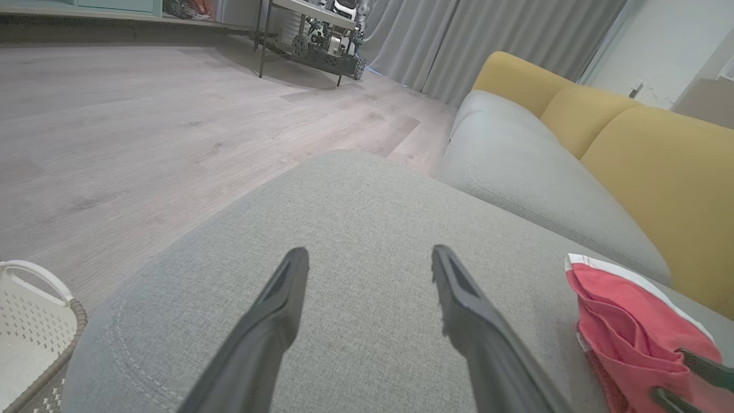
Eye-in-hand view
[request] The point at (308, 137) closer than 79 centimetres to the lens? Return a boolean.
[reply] False
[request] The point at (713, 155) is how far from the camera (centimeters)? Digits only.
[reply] 79.9
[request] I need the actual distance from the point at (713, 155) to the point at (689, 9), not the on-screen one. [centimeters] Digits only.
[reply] 175.2
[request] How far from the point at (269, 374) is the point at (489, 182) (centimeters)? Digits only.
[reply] 73.1
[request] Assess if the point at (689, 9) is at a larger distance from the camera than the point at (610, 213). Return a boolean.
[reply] True
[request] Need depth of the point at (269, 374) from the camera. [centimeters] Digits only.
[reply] 6.7
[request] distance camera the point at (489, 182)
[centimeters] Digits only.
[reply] 72.5
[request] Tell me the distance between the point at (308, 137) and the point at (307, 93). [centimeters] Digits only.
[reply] 72.3
